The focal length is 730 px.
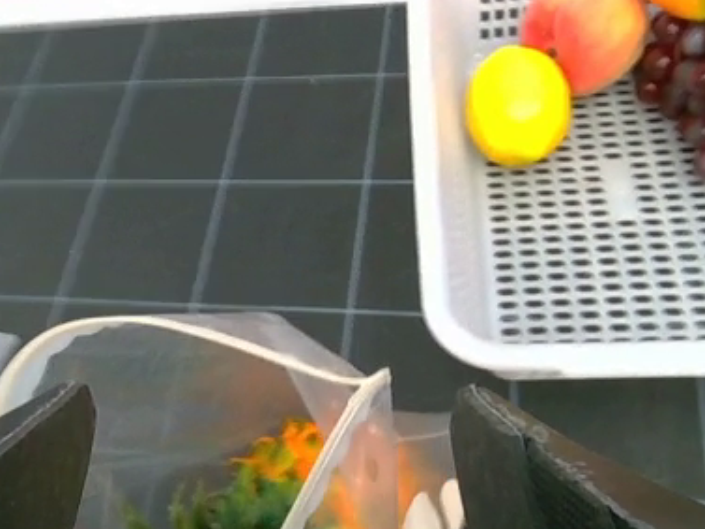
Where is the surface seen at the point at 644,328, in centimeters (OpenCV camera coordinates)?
(17.3, 3.9, 45.1)

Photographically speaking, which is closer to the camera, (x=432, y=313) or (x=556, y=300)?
(x=432, y=313)

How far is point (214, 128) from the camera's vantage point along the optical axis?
0.588 m

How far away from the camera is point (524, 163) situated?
498mm

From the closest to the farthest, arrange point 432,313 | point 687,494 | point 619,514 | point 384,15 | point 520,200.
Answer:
point 619,514
point 432,313
point 687,494
point 520,200
point 384,15

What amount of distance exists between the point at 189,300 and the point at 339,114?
0.190 meters

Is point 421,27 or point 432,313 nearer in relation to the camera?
point 432,313

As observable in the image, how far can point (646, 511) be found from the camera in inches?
3.27

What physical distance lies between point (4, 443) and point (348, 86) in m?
0.522

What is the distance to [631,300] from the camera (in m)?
0.460

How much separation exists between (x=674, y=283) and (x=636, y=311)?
0.030m

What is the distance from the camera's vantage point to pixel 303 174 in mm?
551

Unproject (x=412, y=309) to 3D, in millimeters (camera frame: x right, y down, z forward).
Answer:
(38, 30, 480)

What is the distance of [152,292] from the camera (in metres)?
0.508

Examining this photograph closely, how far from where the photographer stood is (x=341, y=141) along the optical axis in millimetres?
565

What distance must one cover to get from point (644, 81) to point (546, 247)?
0.449 ft

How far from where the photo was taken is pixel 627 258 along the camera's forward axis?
0.479 m

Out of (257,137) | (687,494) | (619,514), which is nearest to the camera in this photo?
(619,514)

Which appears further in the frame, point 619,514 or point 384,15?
point 384,15

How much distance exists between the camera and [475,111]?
1.620 feet

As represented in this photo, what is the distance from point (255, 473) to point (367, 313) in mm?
180

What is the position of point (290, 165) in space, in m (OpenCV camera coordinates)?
(-0.047, -0.074, 0.557)

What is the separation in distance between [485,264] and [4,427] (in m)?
0.401
